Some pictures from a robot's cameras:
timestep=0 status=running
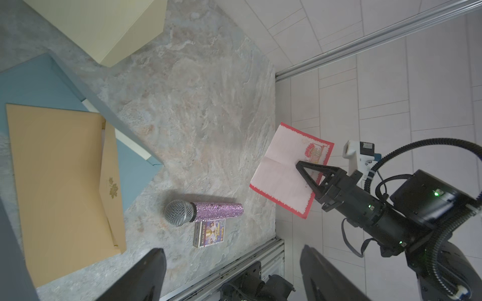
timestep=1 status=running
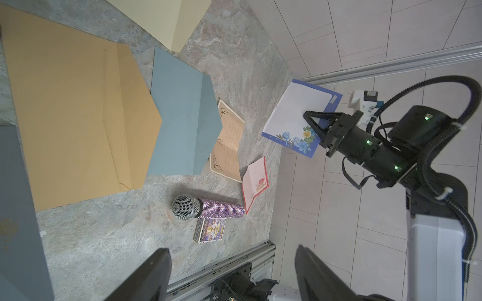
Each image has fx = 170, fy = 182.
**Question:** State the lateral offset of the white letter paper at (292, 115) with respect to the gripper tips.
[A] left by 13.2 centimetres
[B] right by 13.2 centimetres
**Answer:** B

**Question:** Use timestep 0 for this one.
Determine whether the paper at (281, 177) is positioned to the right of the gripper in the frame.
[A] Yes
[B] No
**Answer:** A

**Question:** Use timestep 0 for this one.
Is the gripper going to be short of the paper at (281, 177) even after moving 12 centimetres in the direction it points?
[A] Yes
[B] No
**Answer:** A

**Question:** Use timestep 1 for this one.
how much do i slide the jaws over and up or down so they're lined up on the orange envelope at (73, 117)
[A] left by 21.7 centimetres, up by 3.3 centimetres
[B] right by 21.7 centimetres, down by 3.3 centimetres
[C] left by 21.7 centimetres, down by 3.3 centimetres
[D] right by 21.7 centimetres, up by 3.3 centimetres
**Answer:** A

